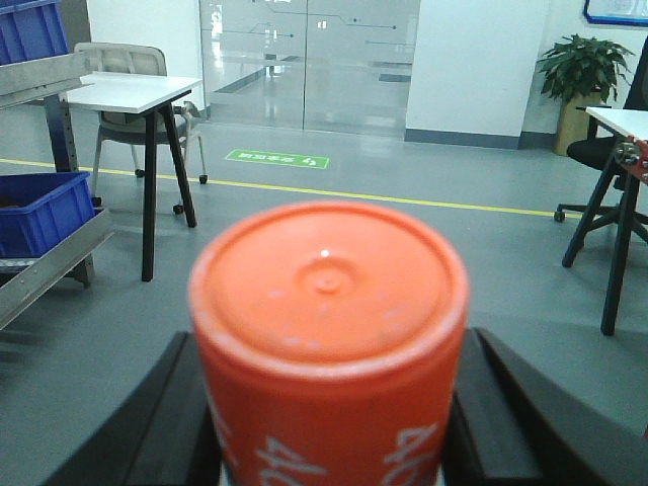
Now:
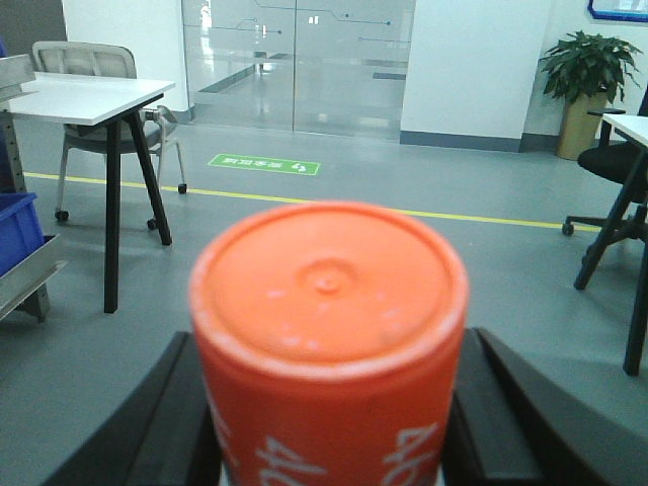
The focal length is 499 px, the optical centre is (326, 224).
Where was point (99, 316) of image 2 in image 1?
[138, 283]
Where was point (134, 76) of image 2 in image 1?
[164, 74]
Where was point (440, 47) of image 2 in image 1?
[443, 49]
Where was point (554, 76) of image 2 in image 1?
[551, 77]
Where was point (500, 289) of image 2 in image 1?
[494, 266]
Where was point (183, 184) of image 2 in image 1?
[204, 175]
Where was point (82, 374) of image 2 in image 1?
[126, 329]
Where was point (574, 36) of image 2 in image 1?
[570, 40]
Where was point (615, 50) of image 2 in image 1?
[608, 52]
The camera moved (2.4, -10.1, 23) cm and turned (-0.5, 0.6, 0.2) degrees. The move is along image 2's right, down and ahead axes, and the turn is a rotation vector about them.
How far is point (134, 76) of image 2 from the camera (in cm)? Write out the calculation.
Same point in image 1: (164, 74)
Lens distortion: small
Corrected for the turn = (164, 74) rotated by (0.5, -0.6, -0.2) degrees = (157, 69)
Parallax in x = 157 - 134 = 23 px
Pixels from centre = 157 - 326 = -169 px
Depth = (focal length · move right - pixels from centre · move ahead) / parallax = (499 · 2.4 - (-169) · 23) / 23 = (1197.6 - (-3887)) / 23 = 5084.6 / 23 = 221.1 cm
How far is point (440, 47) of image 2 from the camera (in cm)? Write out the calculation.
Same point in image 1: (443, 49)
Lens distortion: small
Corrected for the turn = (443, 49) rotated by (0.5, -0.6, -0.2) degrees = (437, 44)
Parallax in x = 437 - 440 = -3 px, too small to triangulate
Depth ≈ 387.6 cm
